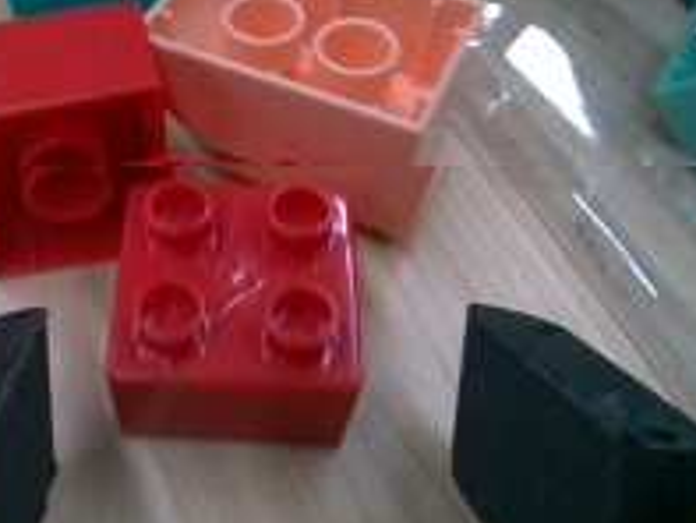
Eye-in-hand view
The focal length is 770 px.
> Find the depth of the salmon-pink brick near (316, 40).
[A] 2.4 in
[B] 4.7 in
B
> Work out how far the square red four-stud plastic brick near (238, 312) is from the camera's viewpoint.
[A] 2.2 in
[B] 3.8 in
B
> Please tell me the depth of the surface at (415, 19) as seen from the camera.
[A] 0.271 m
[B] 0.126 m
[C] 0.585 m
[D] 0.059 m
B
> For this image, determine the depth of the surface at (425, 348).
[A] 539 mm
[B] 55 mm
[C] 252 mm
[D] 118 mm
D
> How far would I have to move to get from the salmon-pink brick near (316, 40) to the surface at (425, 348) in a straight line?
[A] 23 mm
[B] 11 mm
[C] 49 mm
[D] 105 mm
C
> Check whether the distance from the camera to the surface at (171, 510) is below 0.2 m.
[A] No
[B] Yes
B
